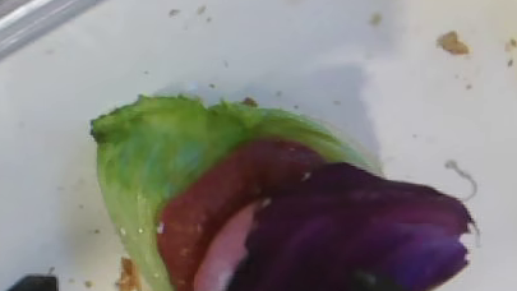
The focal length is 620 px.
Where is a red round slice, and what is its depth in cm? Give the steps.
Pixel: (264, 165)
Opposite edges: (168, 270), (284, 140)
Size in pixels = √((284 − 168)² + (270 − 140)²) = 174 px
Physical size ≈ 5.2 cm
Depth = focal length × physical size / size in pixels = 620 × 5.2 / 174 = 18.5 cm
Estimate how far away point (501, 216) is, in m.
0.222
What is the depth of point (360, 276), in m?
0.117
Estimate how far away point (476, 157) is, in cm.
21.6
